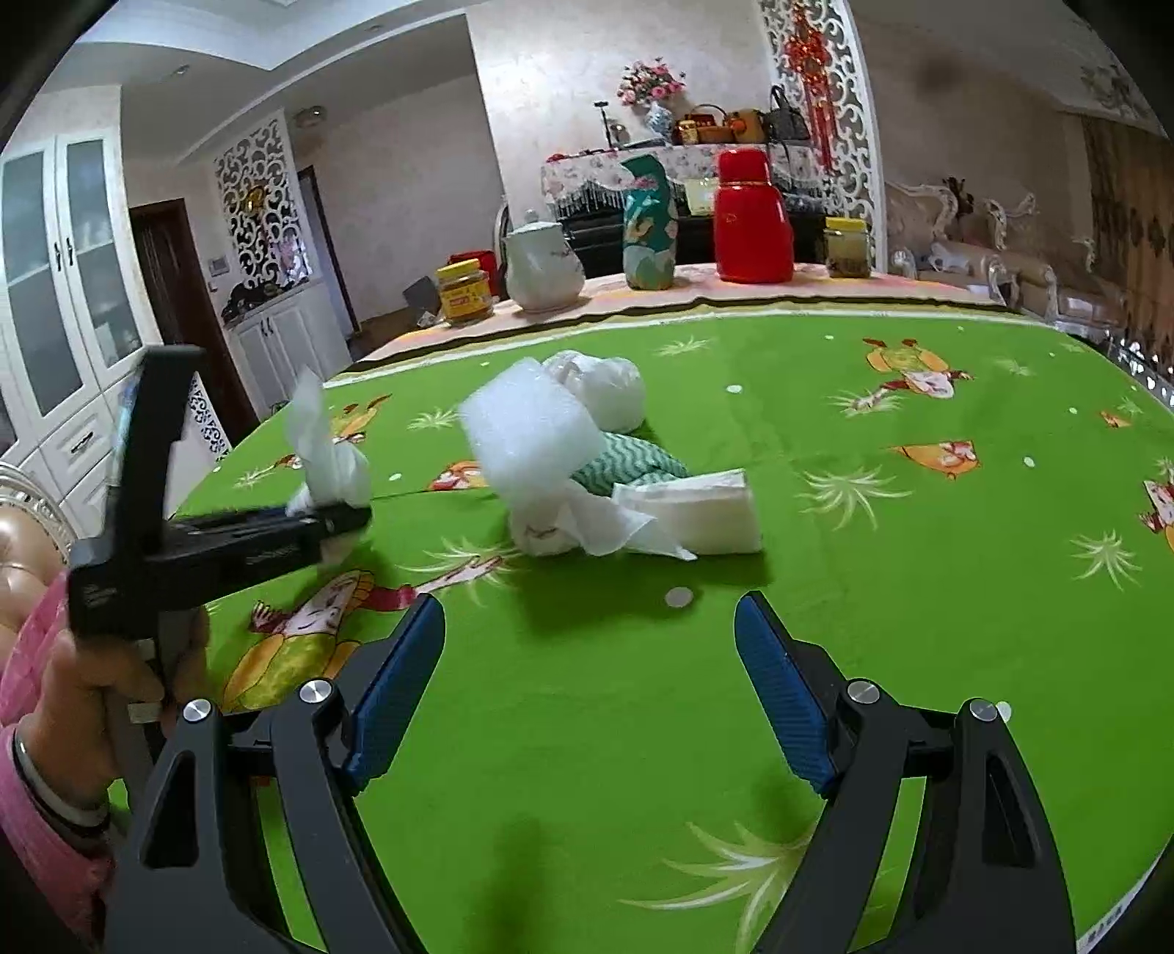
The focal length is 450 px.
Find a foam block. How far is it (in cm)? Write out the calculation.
Location: (527, 432)
Opposite edges: (480, 465), (575, 398)
Apparent size = √((575 - 480)² + (465 - 398)²) = 116 px
Actual size ≈ 5.1 cm
Distance from the camera = focal length · actual size / apparent size = 450 · 5.1 / 116 = 19.8 cm
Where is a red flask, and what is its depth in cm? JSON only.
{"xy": [752, 230], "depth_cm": 61.3}
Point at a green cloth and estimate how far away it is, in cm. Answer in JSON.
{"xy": [588, 740], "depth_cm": 14.7}
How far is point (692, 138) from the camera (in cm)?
187.1
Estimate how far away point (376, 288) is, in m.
3.544
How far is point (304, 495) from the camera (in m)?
0.212
